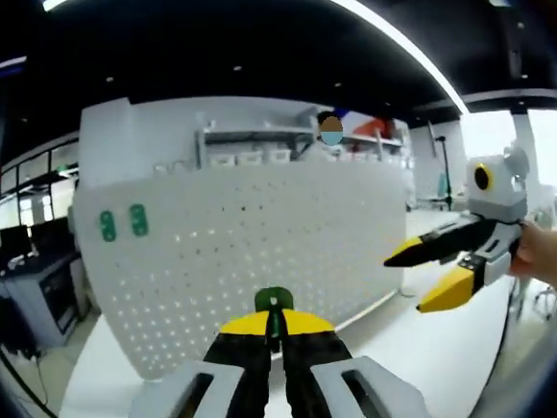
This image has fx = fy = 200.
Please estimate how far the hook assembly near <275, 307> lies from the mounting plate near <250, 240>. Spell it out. nineteen centimetres
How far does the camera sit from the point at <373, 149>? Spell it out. three hundred sixty-three centimetres
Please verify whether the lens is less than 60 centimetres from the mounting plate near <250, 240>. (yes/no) yes
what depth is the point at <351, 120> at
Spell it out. three hundred sixty-seven centimetres
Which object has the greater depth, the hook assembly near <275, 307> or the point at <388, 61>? the point at <388, 61>
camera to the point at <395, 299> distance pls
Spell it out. forty-six centimetres
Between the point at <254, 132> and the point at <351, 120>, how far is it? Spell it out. two hundred thirty-five centimetres
